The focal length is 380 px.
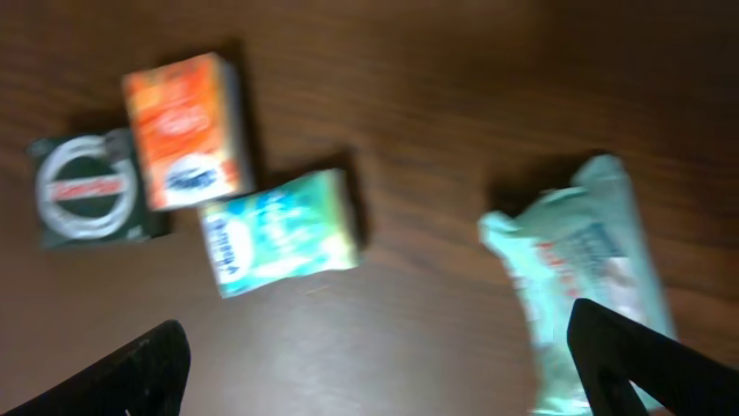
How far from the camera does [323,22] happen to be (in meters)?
0.211

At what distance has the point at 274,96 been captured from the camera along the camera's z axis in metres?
0.215

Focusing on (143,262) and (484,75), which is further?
(143,262)

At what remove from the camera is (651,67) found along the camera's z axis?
0.195 m

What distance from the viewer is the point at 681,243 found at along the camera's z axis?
7.76 inches

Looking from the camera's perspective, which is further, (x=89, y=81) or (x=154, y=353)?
(x=89, y=81)

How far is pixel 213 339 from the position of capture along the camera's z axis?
0.226 meters

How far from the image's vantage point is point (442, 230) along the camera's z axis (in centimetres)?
20.9

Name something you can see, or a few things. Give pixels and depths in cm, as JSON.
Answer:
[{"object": "teal packet", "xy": [283, 231], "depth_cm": 18.4}]

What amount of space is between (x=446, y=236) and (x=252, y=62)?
14.9cm

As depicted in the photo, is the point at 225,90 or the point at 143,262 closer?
the point at 225,90

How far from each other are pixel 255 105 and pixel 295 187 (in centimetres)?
6.5

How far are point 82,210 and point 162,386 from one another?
0.168 meters

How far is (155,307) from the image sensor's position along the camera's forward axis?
0.229m

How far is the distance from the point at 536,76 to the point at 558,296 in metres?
0.115

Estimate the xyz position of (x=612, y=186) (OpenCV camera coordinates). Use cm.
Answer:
(11.9, -1.0, 18.0)

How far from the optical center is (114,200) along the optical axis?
20.1 centimetres

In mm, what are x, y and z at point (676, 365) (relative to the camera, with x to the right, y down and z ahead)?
(52, 27, 63)
